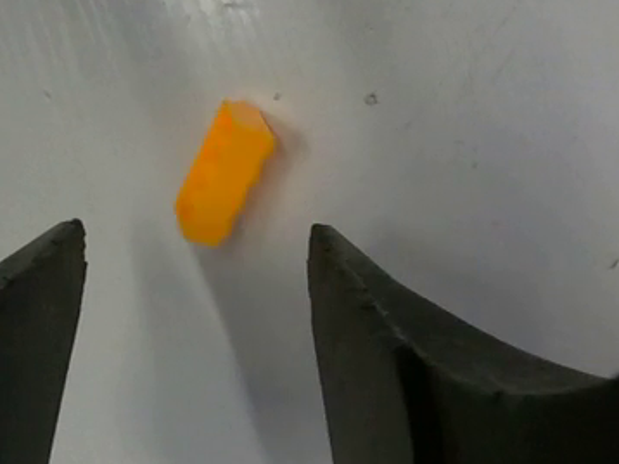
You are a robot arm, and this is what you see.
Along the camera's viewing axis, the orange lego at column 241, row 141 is 0.161 m out.
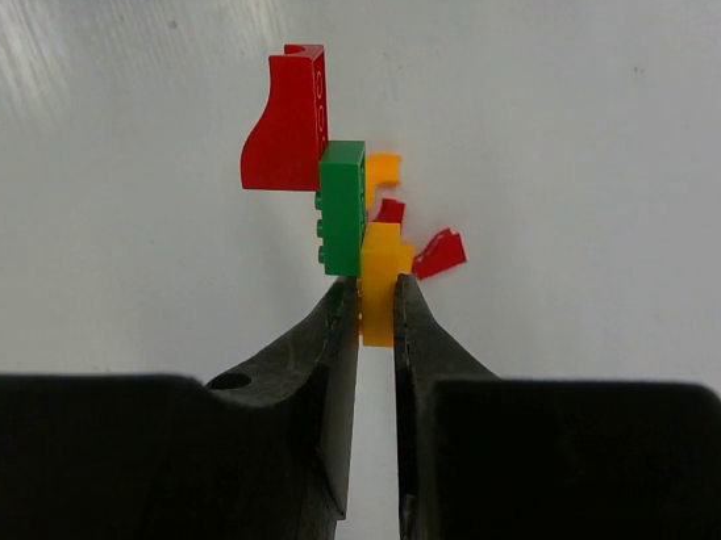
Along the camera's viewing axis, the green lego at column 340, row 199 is 0.126 m out.
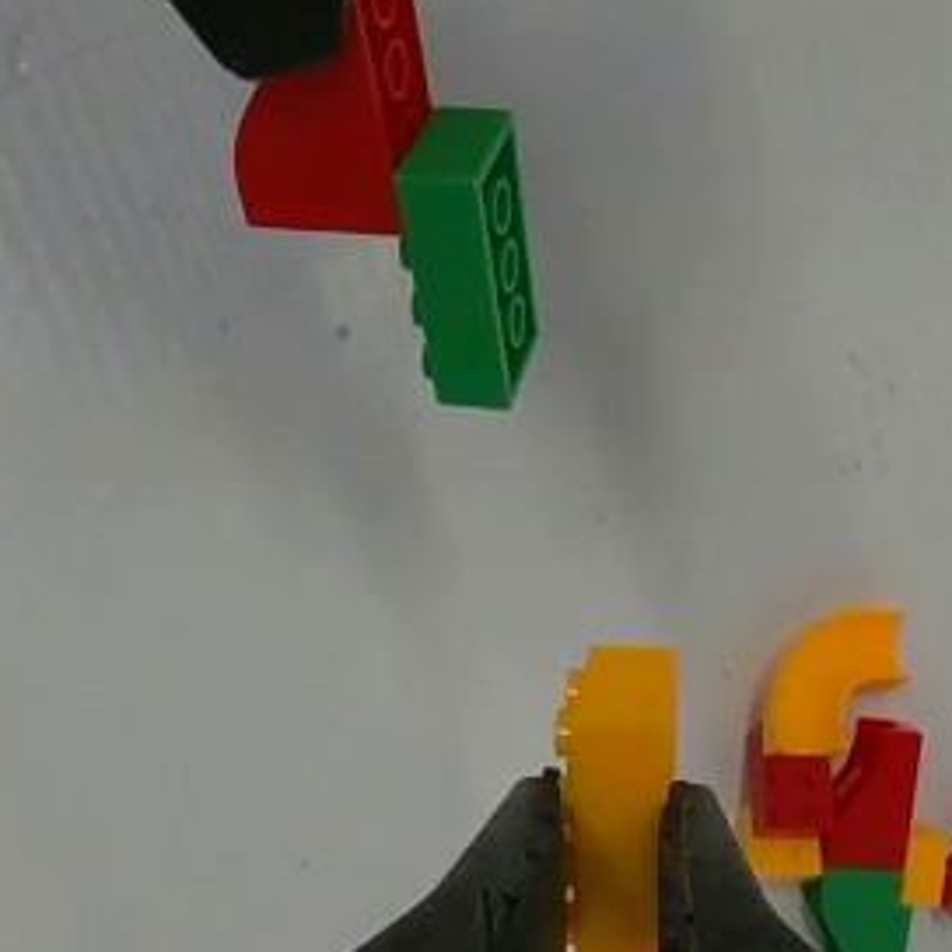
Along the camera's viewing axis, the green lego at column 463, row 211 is 0.153 m out.
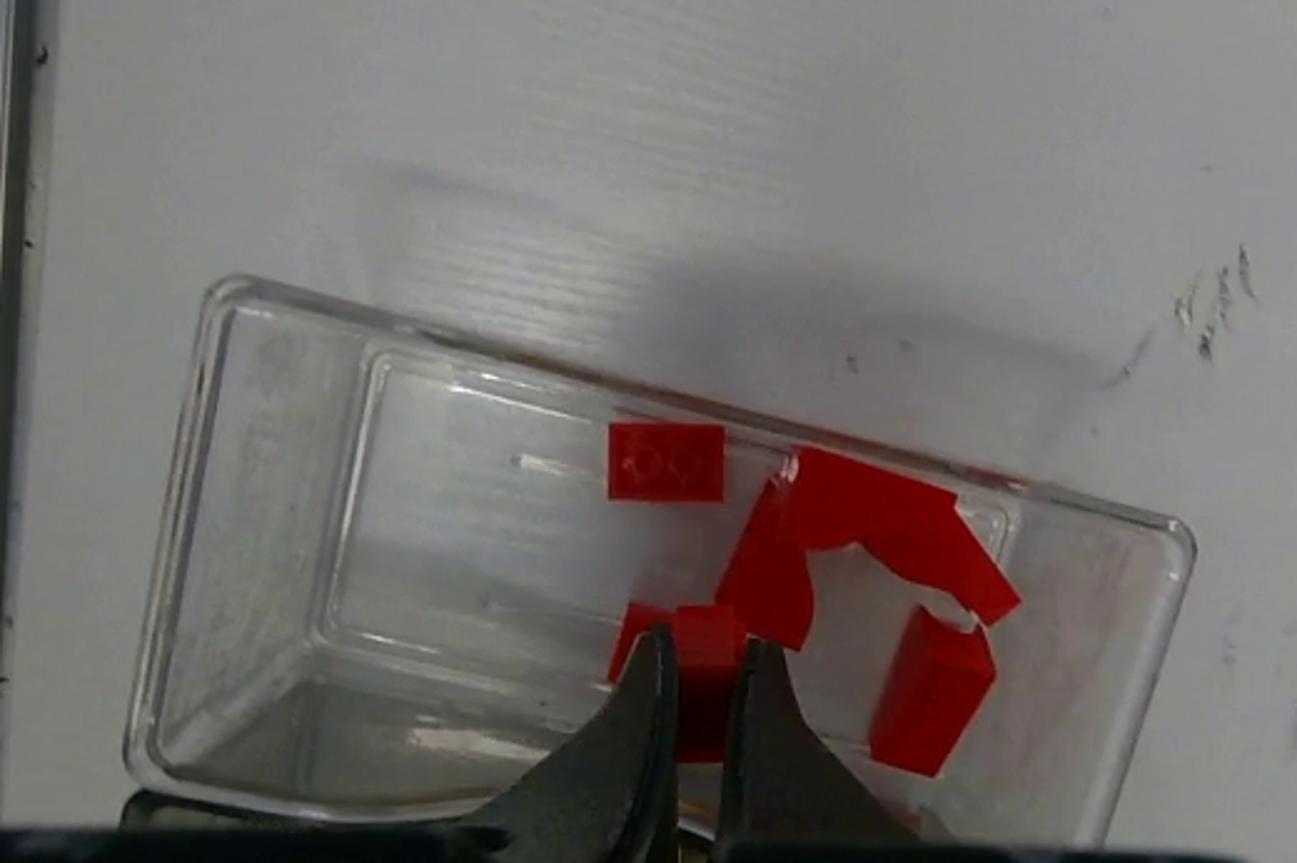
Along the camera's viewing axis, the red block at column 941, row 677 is 0.212 m out.
